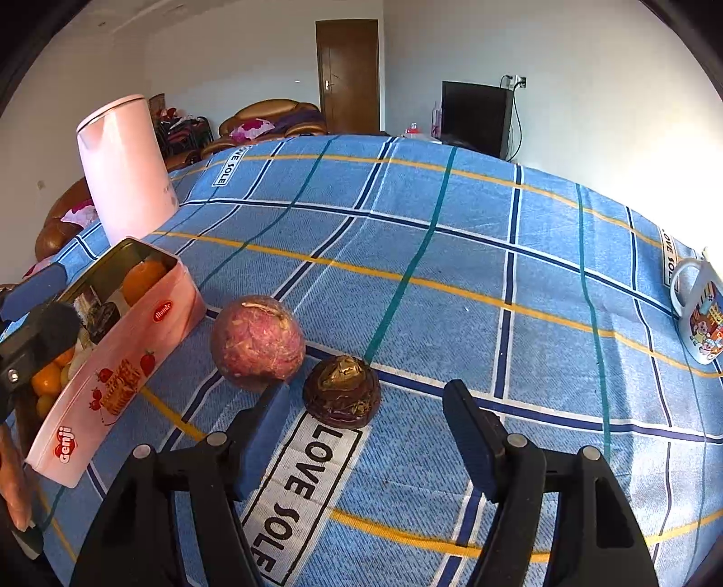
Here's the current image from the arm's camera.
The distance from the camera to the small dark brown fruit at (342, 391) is 12 cm.
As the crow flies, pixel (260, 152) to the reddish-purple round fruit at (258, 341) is 34 cm.
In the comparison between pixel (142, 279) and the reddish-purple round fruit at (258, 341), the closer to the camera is the reddish-purple round fruit at (258, 341).
